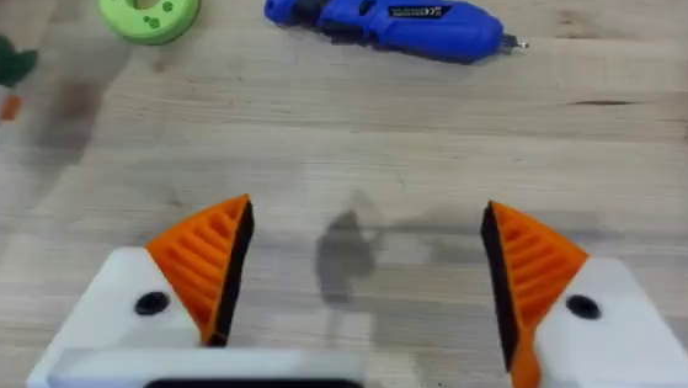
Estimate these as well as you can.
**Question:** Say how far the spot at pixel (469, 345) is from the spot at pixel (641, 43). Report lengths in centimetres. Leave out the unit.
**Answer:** 30.5

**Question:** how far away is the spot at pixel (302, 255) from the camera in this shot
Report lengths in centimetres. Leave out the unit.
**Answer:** 40.0

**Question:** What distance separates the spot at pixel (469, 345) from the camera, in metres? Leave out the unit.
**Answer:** 0.381

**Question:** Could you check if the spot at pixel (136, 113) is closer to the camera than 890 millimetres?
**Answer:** Yes.

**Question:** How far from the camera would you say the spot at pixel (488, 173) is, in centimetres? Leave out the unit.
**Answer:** 39.1

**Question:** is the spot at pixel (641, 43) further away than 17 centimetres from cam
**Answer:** Yes.

